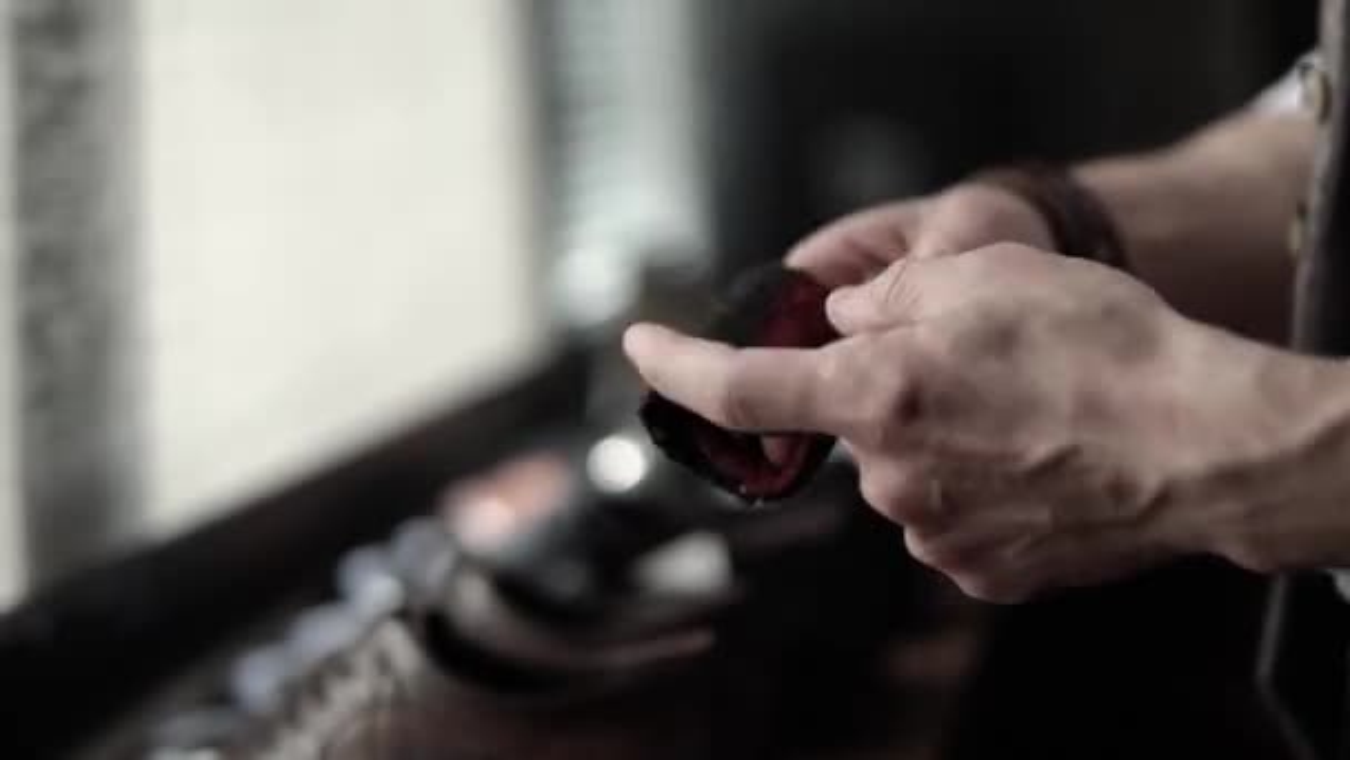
How far is the spot at x=1191, y=592 from me, looking through this camera? [metres] Use a full sentence. The image puts the spot at x=1191, y=592 at a depth of 1.140 m.
Which one's further back, the spot at x=1022, y=550 or the brown leather bracelet @ x=1062, y=210? Use a full sentence. Comparing the spot at x=1022, y=550 with the brown leather bracelet @ x=1062, y=210, the object at greater depth is the brown leather bracelet @ x=1062, y=210.
Distance of the spot at x=18, y=7 from camera < 3 m? yes
